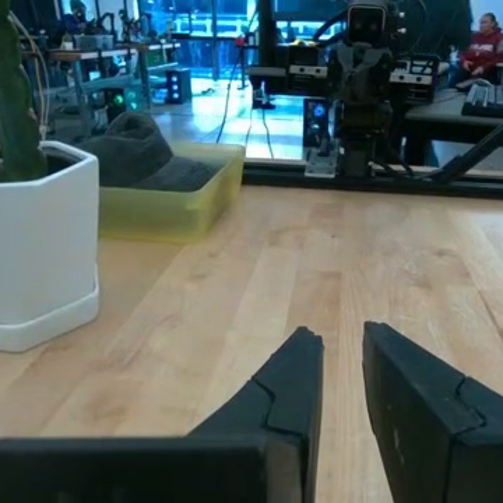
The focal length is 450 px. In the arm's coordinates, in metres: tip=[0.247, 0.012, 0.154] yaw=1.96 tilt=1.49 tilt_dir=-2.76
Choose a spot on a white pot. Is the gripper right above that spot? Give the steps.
White pot: pixel (4, 232)
Spot straight below the gripper: below the picture
Offset right in the picture ≈ -0.213 m
Offset up in the picture ≈ 0.204 m
Picture right, in the arm's axes = (cos(yaw), sin(yaw)) = (cos(1.96), sin(1.96)) = (-0.379, 0.925)
Picture up, in the arm's axes = (-sin(yaw), cos(yaw)) = (-0.925, -0.379)
Move = offset right × picture right + offset up × picture up = -0.213 × (-0.379, 0.925) + 0.204 × (-0.925, -0.379) = (-0.108, -0.274) m
Goal = tip + move = (0.247, 0.012) + (-0.108, -0.274) = (0.139, -0.262) m
Distance to move = √((-0.108)² + (-0.274)²) = 0.295 m
Lined up (within 0.02 m)? 0.295 ≥ 0.02, so no
